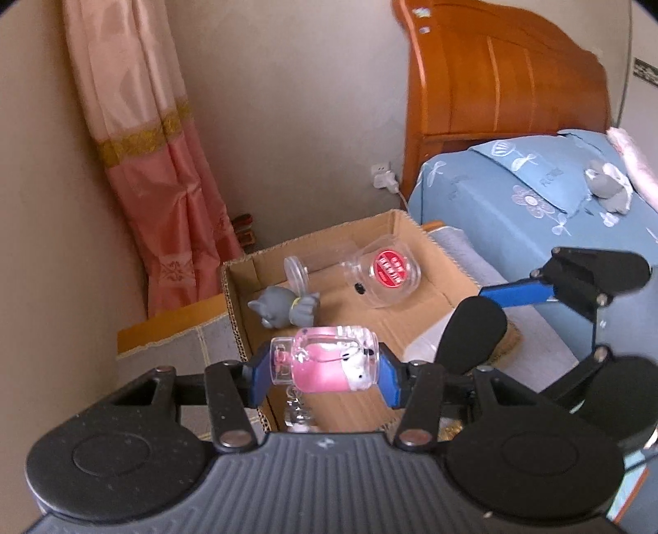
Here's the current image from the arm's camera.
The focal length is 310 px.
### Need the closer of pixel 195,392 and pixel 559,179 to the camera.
pixel 195,392

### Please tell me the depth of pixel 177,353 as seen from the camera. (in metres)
0.339

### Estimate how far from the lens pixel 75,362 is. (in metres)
0.294

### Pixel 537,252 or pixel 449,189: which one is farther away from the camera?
pixel 449,189

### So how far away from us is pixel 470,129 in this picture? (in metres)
0.899

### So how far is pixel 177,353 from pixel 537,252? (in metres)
0.748

